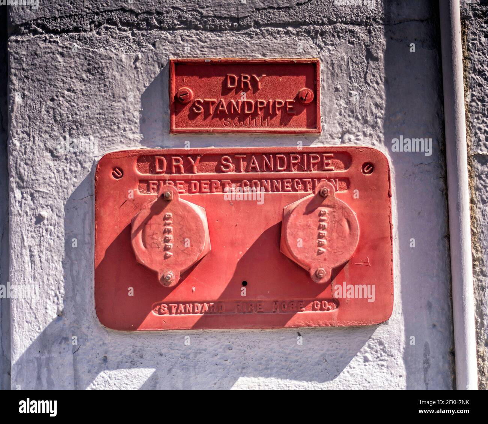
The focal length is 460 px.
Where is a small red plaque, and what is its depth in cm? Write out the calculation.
Pixel: (244, 95)
Edge pixels: (169, 95), (318, 96)
Apparent size = √((318 − 169)² + (96 − 95)²) = 149 px
True size ≈ 20.6 cm
Depth = focal length × true size / apparent size = 460 × 20.6 / 149 = 63.6 cm
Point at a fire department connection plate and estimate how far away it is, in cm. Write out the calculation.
Pixel: (243, 239)
Edge pixels: (97, 242), (390, 235)
Apparent size = √((390 − 97)² + (242 − 235)²) = 293 px
True size ≈ 39.4 cm
Depth = focal length × true size / apparent size = 460 × 39.4 / 293 = 61.9 cm
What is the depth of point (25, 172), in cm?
62.5
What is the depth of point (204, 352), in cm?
62.4
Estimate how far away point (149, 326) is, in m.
0.61
